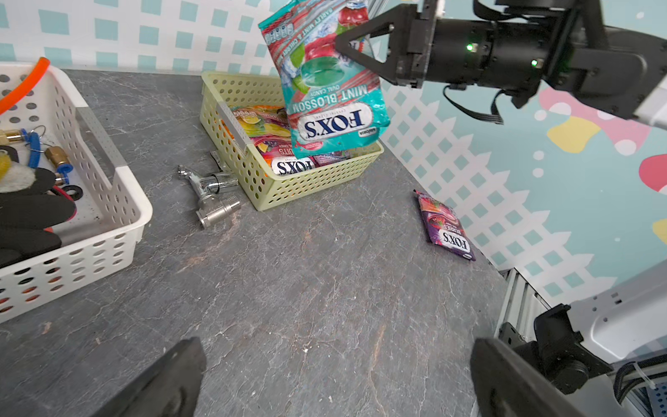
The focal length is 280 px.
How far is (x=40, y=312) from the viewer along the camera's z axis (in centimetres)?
24.5

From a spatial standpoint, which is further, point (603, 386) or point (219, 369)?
point (603, 386)

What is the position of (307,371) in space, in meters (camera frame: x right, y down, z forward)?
(-0.030, 0.174, 0.331)

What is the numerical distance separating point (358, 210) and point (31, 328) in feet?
1.456

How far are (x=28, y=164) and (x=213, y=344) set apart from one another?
0.267m

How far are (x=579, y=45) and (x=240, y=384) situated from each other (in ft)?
1.391

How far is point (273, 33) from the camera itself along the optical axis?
33.0 centimetres

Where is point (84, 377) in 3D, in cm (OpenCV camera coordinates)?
(-20.6, 13.0, 23.8)

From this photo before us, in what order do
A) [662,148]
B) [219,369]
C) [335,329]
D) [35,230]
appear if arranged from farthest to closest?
[662,148] → [335,329] → [219,369] → [35,230]

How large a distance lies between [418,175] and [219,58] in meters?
0.593

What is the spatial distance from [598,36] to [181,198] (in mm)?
458

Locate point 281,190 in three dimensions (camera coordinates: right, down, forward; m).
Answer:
(-0.076, -0.025, 0.411)

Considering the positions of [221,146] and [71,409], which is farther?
[221,146]

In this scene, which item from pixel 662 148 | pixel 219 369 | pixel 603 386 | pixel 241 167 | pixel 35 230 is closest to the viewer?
pixel 35 230

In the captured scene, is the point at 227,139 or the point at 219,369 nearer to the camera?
the point at 219,369

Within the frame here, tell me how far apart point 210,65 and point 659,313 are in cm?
80.9

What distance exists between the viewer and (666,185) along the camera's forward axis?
530 mm

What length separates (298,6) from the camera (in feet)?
1.038

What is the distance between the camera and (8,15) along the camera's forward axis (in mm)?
355

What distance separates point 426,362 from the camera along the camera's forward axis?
422 mm

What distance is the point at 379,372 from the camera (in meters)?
0.376

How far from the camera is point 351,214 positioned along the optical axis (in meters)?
0.536

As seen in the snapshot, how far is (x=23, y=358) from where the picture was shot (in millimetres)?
227
